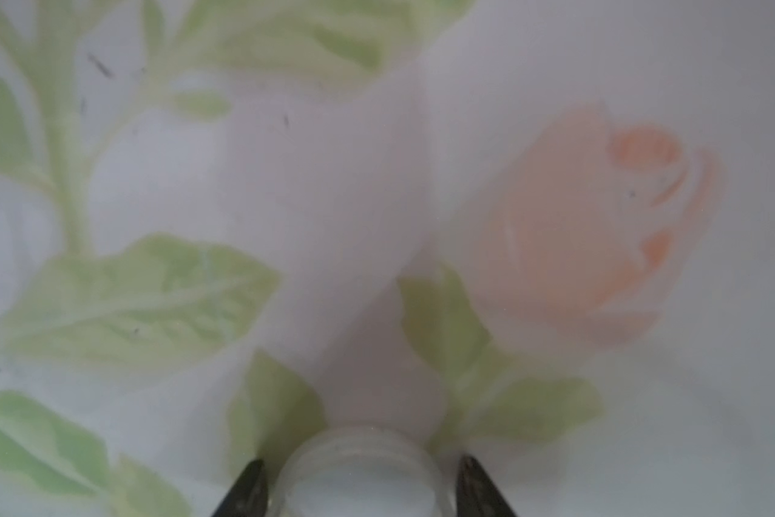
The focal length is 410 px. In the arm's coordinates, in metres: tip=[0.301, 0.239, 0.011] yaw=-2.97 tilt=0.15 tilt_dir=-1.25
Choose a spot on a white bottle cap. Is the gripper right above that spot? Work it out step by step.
White bottle cap: pixel (360, 511)
Going straight down, the gripper lands at: (364, 475)
Gap right in the image ≈ -0.001 m
Gap up in the image ≈ -0.007 m
Image right, in the arm's axes = (cos(yaw), sin(yaw)) = (cos(-2.97), sin(-2.97)) = (-0.985, -0.171)
Image up, in the arm's axes = (-sin(yaw), cos(yaw)) = (0.171, -0.985)
Move = gap right * image right + gap up * image up = -0.001 * (-0.985, -0.171) + (-0.007) * (0.171, -0.985) = (0.000, 0.007) m
Target = tip + move = (0.301, 0.239) + (0.000, 0.007) = (0.301, 0.246) m
Length of the move = sqrt(0.000^2 + 0.007^2) = 0.007 m
Lined up (within 0.02 m)? 0.007 < 0.02, so yes
